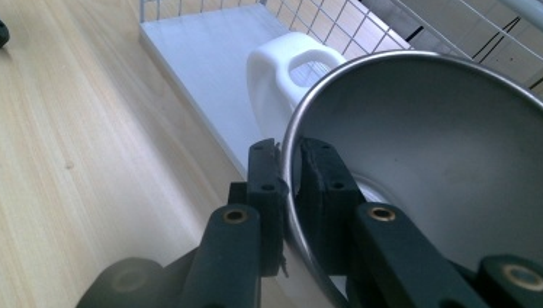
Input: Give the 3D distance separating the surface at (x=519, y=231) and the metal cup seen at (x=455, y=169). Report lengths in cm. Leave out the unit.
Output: 3.8
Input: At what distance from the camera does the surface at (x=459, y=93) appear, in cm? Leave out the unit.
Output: 13.0
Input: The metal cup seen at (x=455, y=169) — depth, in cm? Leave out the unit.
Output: 15.0
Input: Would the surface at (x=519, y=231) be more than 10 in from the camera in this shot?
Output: No.
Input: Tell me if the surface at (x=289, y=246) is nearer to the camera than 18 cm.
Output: Yes.
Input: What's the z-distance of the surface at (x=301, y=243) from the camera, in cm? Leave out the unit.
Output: 7.7
